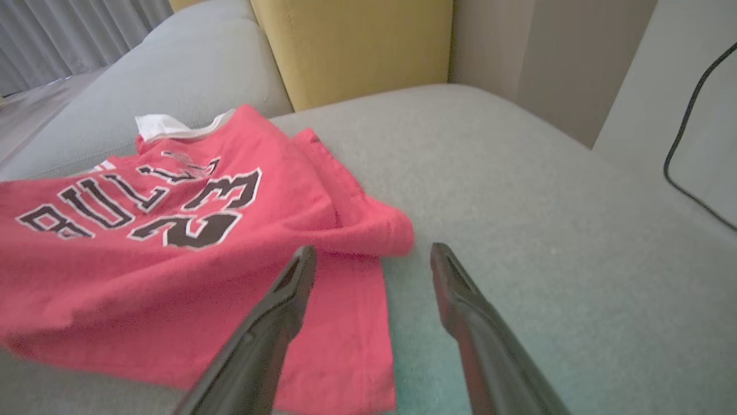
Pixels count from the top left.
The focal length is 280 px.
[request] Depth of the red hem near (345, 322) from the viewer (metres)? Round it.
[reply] Roughly 0.17 metres from the viewpoint.
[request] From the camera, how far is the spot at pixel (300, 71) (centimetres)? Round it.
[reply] It's about 49 centimetres away.
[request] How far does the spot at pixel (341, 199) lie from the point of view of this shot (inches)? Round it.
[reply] Depth: 9 inches.
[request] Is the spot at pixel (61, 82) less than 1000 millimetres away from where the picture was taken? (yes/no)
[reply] No.
